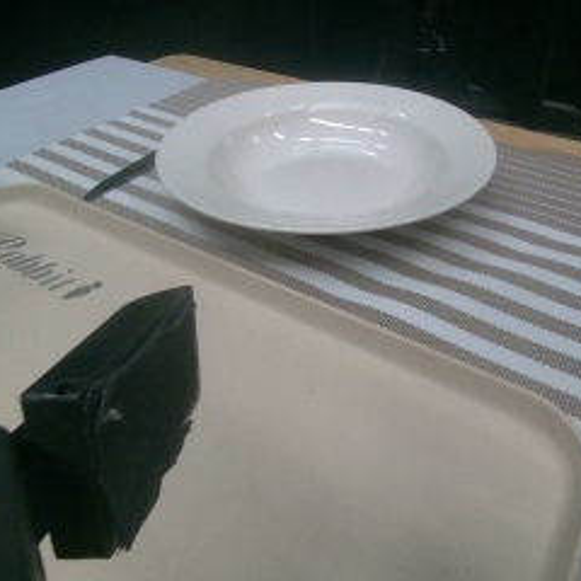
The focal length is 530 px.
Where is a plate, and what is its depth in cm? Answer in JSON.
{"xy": [311, 158], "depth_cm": 38.0}
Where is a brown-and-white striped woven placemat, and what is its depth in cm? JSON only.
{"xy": [492, 282], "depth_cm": 28.3}
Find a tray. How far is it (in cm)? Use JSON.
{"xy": [376, 466], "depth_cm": 19.8}
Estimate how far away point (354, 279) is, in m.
0.28
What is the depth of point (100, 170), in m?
0.38
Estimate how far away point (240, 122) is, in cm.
38.2
